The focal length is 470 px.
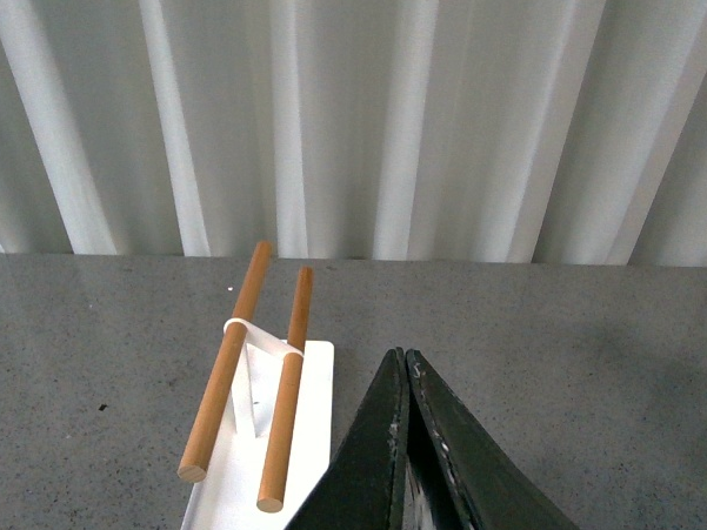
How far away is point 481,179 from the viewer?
0.655m

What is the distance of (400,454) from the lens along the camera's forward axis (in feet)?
0.224

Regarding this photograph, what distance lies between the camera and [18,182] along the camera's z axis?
2.101ft

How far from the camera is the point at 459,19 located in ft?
1.712

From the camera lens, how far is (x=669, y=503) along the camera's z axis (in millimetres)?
380

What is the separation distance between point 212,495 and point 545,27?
58.0 cm

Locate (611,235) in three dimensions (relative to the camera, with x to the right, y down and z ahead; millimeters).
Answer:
(372, -42, 675)

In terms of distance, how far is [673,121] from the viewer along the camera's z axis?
23.26 inches

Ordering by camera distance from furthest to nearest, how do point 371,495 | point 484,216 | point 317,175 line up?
point 484,216, point 317,175, point 371,495

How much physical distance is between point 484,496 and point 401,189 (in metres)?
0.583

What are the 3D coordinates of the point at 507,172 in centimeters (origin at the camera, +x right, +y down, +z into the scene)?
(20.8, -12.5, 63.3)

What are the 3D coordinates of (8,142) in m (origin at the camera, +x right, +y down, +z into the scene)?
(-0.454, -0.161, 0.613)

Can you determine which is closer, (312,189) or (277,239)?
(312,189)

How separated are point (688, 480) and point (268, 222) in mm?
561

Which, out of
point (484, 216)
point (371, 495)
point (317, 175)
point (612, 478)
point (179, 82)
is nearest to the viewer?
point (371, 495)

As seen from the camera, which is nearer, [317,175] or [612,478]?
[612,478]

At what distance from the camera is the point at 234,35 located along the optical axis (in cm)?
54.1

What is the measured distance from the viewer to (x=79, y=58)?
0.546 meters

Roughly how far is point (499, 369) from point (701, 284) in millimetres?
409

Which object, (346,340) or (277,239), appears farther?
(277,239)

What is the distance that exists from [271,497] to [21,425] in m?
0.303

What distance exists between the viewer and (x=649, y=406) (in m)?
0.471
